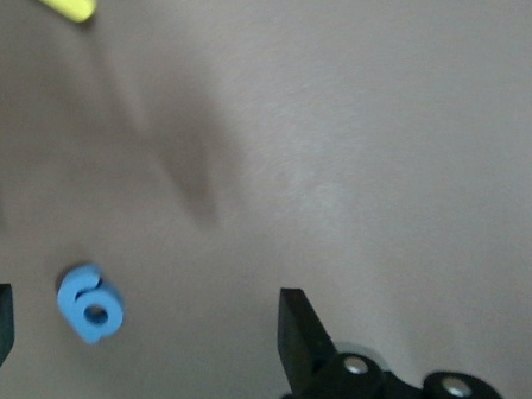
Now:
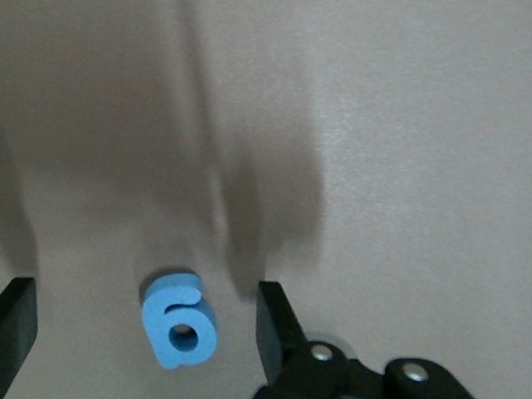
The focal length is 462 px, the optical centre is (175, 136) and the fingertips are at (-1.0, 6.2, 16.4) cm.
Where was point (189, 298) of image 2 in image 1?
[91, 283]
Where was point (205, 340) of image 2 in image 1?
[113, 314]
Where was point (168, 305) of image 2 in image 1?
[76, 292]
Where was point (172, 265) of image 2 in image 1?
[73, 260]
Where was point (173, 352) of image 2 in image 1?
[92, 329]
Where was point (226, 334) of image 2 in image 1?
[129, 305]
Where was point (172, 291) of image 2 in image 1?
[78, 281]
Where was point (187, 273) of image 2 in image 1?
[86, 265]
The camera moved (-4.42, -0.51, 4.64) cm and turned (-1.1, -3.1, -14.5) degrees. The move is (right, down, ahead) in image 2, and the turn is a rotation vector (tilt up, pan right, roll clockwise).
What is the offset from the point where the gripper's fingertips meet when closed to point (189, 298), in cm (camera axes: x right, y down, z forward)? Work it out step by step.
In image 1: (91, 283)
Lens distortion: small
Without the rotation = (91, 283) rotated by (1.1, 3.1, 14.5) degrees = (84, 250)
Shift in x = 84 − 189 = -105 px
Pixels from centre = 84 − 175 = -91 px
Depth = (focal length × move right − pixels from centre × move ahead) ÷ shift = (462 × (-4.42) − (-91) × 4.64) ÷ (-105) = (-2042.04 − (-422.24)) ÷ (-105) = -1619.8 ÷ (-105) = 15.4 cm
Right of the camera = (x − centre x) × depth ÷ focal length = (189 − 175) × 15.4 ÷ 462 = 0.5 cm
Down from the camera = (y − centre y) × depth ÷ focal length = (298 − 136) × 15.4 ÷ 462 = 5.4 cm
From the fingertips = (right, down, depth) − fingertips = (0.5, 5.4, 15.4) − (-1.0, 6.2, 16.4) = (1.5, -0.8, -1.0) cm
Between the fingers? yes
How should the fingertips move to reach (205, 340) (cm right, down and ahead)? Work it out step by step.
In image 1: (113, 314)
Lens distortion: small
Without the rotation = (113, 314) rotated by (1.1, 3.1, 14.5) degrees = (98, 285)
Shift in x = 98 − 205 = -107 px
Pixels from centre = 98 − 175 = -77 px
Depth = (focal length × move right − pixels from centre × move ahead) ÷ shift = (462 × (-4.42) − (-77) × 4.64) ÷ (-107) = (-2042.04 − (-357.28)) ÷ (-107) = -1684.76 ÷ (-107) = 15.7 cm
Right of the camera = (x − centre x) × depth ÷ focal length = (205 − 175) × 15.7 ÷ 462 = 1.0 cm
Down from the camera = (y − centre y) × depth ÷ focal length = (340 − 136) × 15.7 ÷ 462 = 6.9 cm
From the fingertips = (right, down, depth) − fingertips = (1.0, 6.9, 15.7) − (-1.0, 6.2, 16.4) = (2.0, 0.7, -0.7) cm
Between the fingers? maybe
